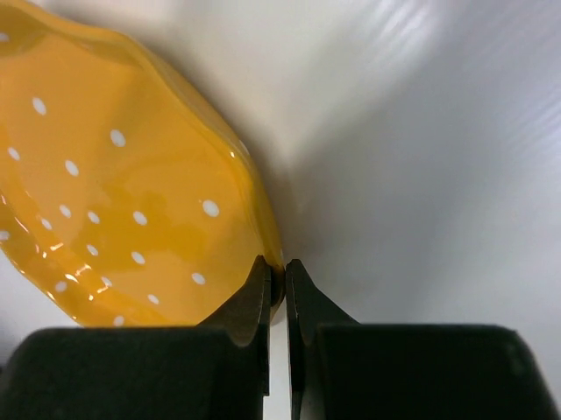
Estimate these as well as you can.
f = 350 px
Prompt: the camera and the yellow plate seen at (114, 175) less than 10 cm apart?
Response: No.

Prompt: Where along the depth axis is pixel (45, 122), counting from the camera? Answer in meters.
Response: Roughly 0.166 m from the viewpoint.

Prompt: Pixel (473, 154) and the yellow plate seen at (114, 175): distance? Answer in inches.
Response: The distance is about 6.0 in.

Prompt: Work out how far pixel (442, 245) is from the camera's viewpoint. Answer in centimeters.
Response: 12.5 cm from the camera.

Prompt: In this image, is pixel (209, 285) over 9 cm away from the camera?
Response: Yes.

